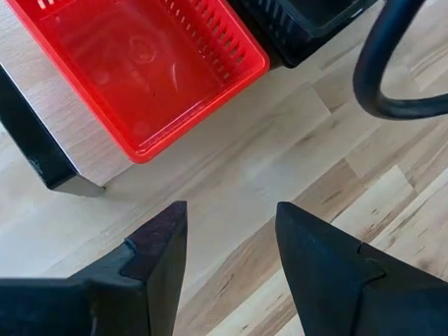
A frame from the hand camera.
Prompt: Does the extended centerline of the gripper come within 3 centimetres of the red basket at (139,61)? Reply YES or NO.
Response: NO.

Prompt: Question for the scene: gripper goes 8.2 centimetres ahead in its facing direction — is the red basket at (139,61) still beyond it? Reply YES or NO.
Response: YES.

